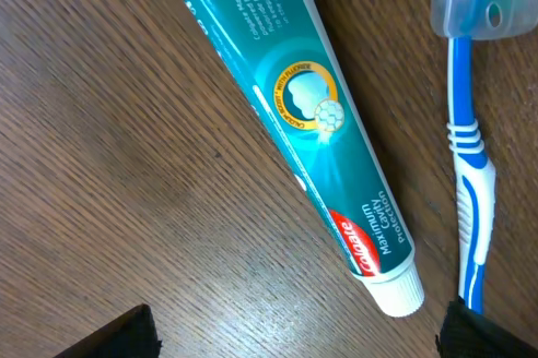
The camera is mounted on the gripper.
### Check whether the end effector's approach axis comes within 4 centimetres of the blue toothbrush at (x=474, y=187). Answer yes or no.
No

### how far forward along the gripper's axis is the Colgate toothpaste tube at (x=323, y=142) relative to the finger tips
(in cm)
1.3 centimetres

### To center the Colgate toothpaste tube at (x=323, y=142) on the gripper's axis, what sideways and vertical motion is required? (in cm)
0.6 centimetres right, 4.6 centimetres up

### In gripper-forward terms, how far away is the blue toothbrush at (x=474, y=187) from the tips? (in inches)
1.0 inches

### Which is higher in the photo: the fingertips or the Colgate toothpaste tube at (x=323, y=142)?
The Colgate toothpaste tube at (x=323, y=142)

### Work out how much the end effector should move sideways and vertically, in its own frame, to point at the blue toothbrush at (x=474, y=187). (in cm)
5.3 centimetres right, 2.8 centimetres up

